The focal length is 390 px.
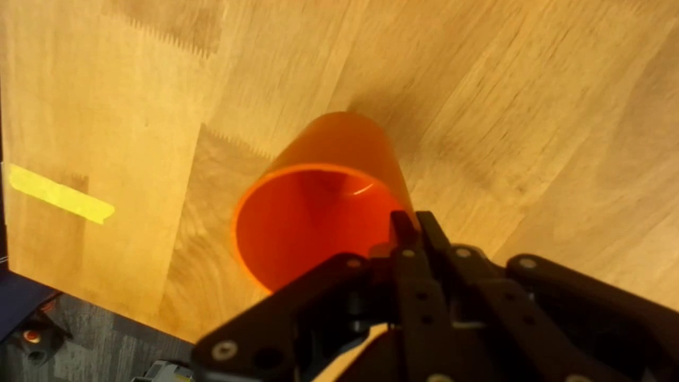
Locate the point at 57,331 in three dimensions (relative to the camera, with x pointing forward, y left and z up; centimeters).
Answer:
(175.4, 127.7, -62.5)

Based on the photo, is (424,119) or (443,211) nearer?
(424,119)

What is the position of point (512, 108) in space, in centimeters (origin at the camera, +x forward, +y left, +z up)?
(23.7, -10.4, 5.1)

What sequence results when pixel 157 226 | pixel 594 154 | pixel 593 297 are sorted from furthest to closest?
pixel 157 226 > pixel 594 154 > pixel 593 297

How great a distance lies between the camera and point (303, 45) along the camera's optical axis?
0.783 feet

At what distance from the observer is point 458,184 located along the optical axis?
265 mm

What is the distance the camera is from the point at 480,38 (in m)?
0.221

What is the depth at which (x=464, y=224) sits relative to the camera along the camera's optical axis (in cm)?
27.8

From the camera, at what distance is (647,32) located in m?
0.208

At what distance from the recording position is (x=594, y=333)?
103 millimetres

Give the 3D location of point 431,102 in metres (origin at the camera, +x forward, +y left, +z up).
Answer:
(0.243, -0.056, 0.056)

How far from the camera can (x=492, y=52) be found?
0.224 m

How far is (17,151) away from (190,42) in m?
0.187

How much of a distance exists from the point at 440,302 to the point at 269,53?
20.0cm

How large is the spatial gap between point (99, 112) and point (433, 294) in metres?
0.285

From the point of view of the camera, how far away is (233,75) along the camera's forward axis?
0.255 metres

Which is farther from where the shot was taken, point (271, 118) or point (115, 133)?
point (115, 133)

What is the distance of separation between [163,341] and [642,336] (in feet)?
6.088

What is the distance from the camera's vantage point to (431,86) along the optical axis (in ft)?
0.782

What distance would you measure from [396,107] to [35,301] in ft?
6.413

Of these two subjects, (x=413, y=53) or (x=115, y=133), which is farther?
(x=115, y=133)

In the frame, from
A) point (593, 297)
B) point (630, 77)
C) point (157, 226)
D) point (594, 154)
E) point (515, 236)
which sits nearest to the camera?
point (593, 297)

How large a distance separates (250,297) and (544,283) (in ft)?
0.934
